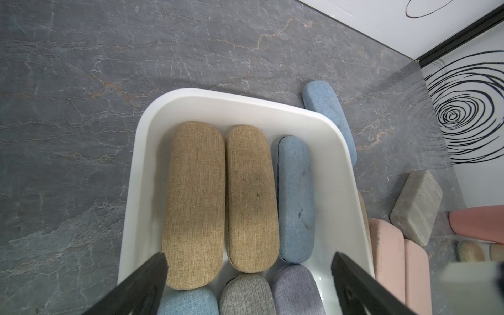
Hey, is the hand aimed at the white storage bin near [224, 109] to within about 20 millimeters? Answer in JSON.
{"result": false}
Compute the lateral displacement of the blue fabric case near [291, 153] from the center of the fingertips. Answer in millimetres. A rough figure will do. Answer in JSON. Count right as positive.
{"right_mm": 57}
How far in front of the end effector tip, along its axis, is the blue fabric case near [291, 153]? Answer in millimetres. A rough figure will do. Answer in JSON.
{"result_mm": 159}
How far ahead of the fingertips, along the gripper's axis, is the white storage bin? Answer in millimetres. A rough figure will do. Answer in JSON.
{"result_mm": 136}
